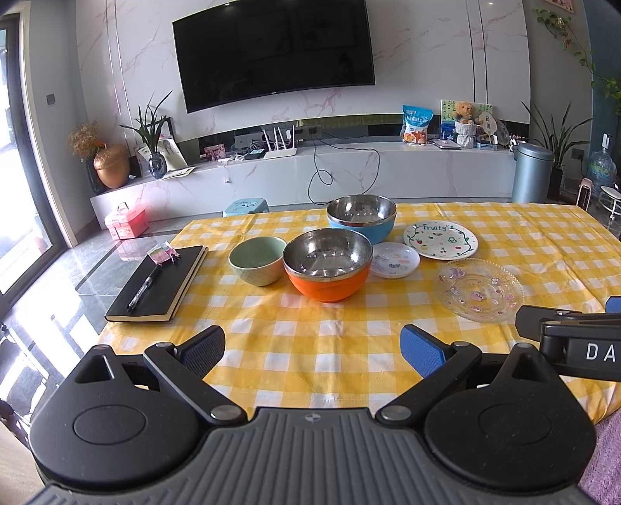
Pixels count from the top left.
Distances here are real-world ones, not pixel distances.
dist the spot at (352, 342) to the spot at (415, 135)? 1.59 meters.
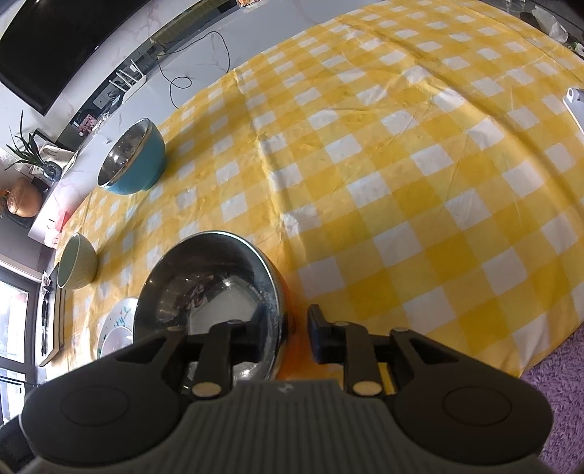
dist the spot at (215, 173) to the spot at (317, 22)? 1.35 meters.
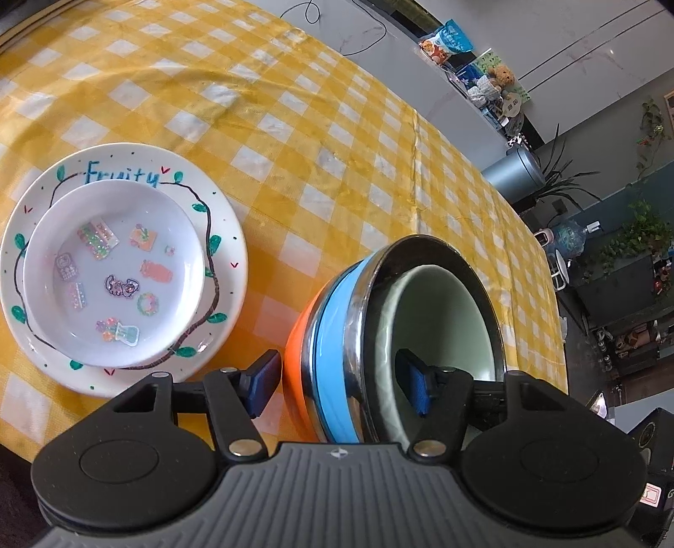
dist the spot at (390, 124) to the spot at (76, 350)? 0.41 meters.
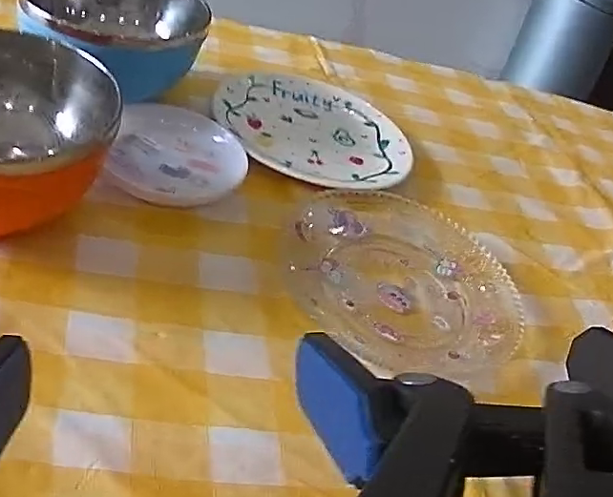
dist the spot at (89, 95) to the spot at (234, 37)? 0.27 meters.
